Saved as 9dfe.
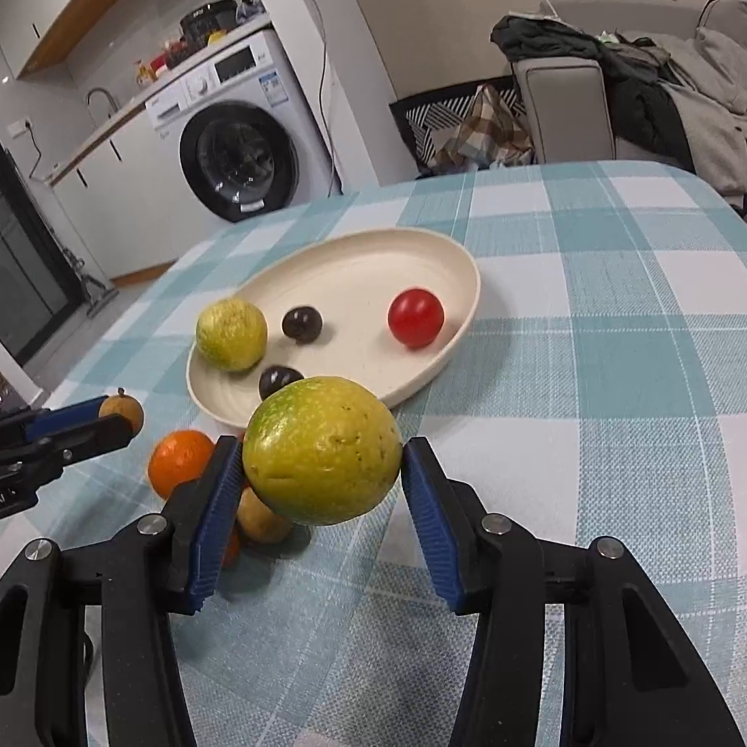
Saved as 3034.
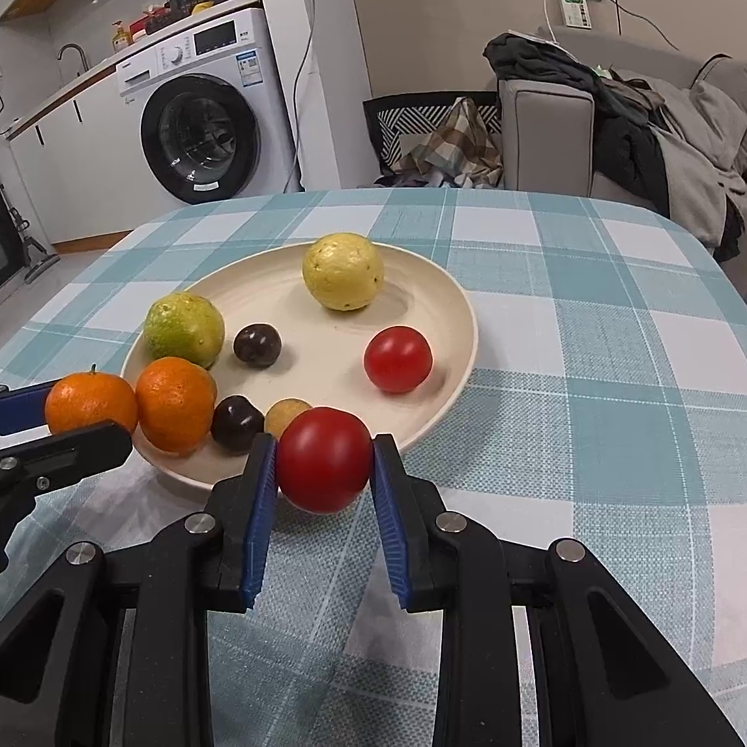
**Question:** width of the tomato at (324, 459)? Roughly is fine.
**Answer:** About 3 cm.

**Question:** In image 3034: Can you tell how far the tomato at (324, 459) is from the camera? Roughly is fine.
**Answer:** About 11 cm.

